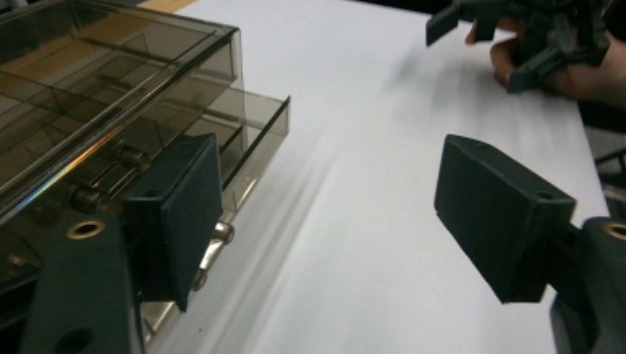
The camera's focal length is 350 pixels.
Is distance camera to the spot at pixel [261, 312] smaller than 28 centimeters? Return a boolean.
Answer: true
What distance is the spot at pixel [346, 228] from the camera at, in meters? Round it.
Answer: 0.24 meters
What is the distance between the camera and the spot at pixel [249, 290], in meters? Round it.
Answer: 0.20 meters
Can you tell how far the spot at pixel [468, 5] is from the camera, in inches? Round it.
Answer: 13 inches
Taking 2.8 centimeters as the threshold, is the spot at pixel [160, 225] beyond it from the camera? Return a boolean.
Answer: true
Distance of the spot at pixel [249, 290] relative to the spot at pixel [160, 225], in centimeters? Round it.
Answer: 15 centimeters
